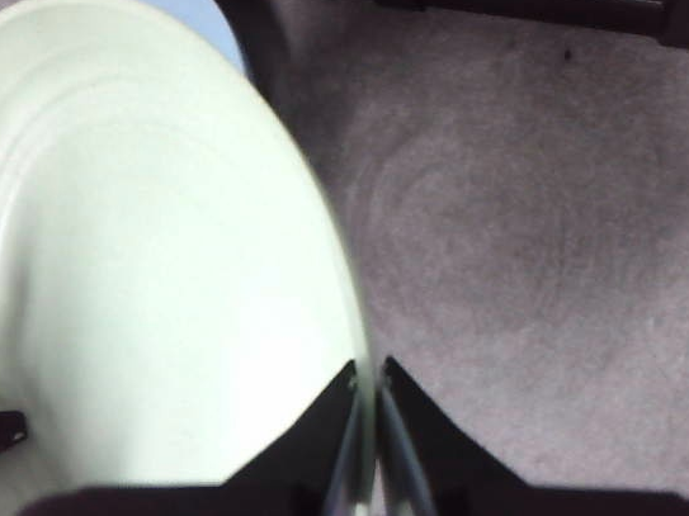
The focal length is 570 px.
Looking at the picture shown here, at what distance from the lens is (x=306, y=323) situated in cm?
15.0

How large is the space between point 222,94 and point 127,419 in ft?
0.363

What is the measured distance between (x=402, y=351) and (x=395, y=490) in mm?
179

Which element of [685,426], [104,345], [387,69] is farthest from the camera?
[387,69]

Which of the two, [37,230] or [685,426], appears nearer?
[37,230]

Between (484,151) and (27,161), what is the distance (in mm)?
176

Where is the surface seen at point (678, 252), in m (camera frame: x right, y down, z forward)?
(0.130, -0.002, 0.219)

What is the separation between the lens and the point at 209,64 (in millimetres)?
140

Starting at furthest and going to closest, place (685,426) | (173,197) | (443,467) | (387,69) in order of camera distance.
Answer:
1. (387,69)
2. (685,426)
3. (173,197)
4. (443,467)

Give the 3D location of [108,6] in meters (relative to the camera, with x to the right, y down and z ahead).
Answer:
(-0.057, -0.061, 0.142)

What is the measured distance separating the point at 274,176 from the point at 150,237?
5.4 centimetres

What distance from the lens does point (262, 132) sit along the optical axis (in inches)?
5.53

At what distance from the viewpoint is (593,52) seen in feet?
0.749

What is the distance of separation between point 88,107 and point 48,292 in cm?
6.7

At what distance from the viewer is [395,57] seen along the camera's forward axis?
269 millimetres

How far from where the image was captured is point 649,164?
0.726 ft

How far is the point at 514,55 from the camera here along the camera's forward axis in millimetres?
243

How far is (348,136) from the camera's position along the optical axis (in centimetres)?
28.3

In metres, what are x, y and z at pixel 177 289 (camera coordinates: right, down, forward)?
(-0.050, 0.010, 0.175)

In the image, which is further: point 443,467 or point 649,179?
point 649,179

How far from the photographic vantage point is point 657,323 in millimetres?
223

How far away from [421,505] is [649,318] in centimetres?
18.4

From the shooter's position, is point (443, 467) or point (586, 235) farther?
point (586, 235)
